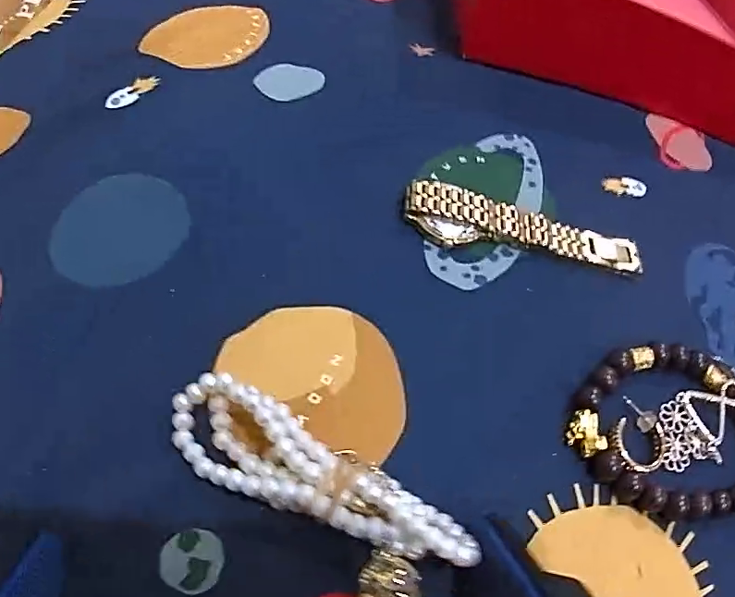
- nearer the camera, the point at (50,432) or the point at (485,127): point at (50,432)
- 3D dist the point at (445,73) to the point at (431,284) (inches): 4.1
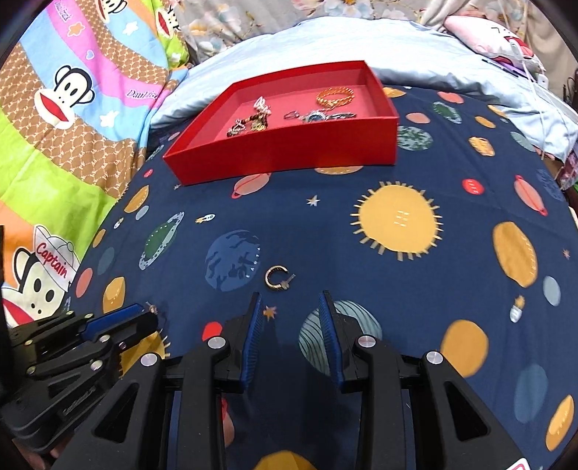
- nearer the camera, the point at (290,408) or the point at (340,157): point at (290,408)
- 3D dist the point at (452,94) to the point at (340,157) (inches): 12.0
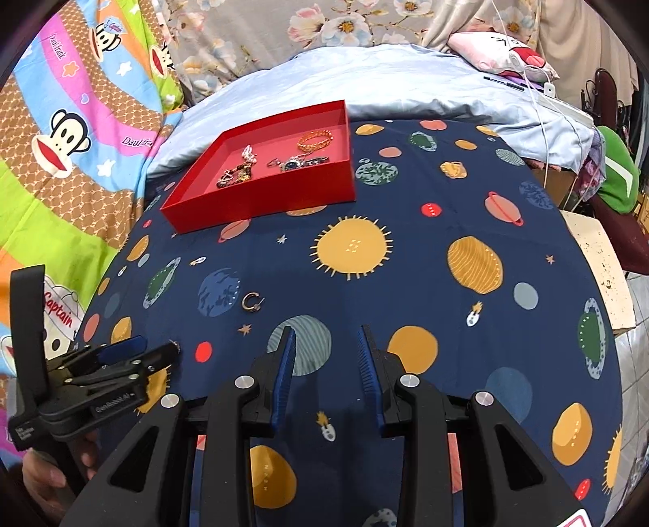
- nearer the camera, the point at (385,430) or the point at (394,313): point at (385,430)
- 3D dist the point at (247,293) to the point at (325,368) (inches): 3.9
